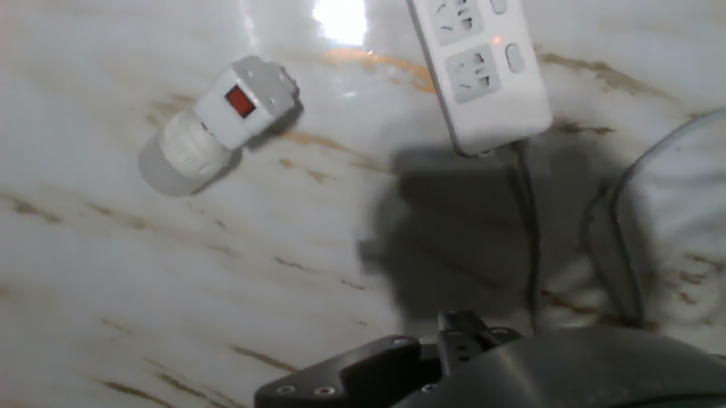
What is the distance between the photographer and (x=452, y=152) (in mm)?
411

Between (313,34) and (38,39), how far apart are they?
0.205 m

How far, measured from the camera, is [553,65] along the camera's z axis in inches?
15.59

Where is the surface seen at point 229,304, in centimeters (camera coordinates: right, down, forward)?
(-12.1, 8.4, 44.0)

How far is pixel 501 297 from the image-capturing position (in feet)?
1.454

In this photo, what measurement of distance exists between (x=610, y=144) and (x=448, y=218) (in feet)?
0.463

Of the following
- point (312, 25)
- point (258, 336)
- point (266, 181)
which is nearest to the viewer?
point (312, 25)

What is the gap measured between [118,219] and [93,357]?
0.132 meters

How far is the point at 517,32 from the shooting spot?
0.361 meters

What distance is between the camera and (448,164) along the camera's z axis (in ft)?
1.356

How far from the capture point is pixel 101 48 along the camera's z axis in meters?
0.386

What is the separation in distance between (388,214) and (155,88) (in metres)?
0.206

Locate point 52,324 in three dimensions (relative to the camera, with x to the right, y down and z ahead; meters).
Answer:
(-0.273, 0.102, 0.443)

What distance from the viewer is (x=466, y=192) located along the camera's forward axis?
0.419 meters

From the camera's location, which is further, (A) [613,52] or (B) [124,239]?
(B) [124,239]

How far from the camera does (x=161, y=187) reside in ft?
1.223

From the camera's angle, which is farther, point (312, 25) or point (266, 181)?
point (266, 181)

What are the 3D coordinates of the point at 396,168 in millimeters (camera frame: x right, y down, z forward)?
(21, -31, 413)

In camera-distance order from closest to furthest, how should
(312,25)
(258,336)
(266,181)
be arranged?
1. (312,25)
2. (266,181)
3. (258,336)

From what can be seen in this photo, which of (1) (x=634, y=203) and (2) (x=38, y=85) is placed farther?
(1) (x=634, y=203)

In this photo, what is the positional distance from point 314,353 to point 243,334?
0.064 metres

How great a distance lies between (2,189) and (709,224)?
0.578 m

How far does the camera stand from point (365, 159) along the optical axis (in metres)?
0.411
